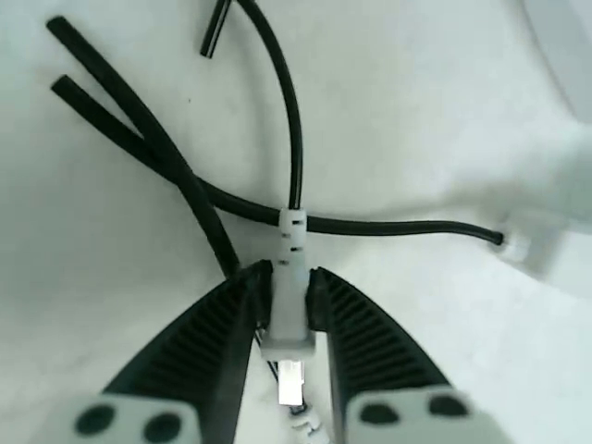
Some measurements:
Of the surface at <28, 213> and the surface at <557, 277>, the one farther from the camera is the surface at <557, 277>.
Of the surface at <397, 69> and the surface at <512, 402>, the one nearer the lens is the surface at <397, 69>.
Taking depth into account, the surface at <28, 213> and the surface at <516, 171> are 144 mm apart.
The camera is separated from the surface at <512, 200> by 140 mm.
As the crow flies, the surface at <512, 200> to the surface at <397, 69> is 59 mm.
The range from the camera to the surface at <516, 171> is 136 mm.
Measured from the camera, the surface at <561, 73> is 131 mm away.
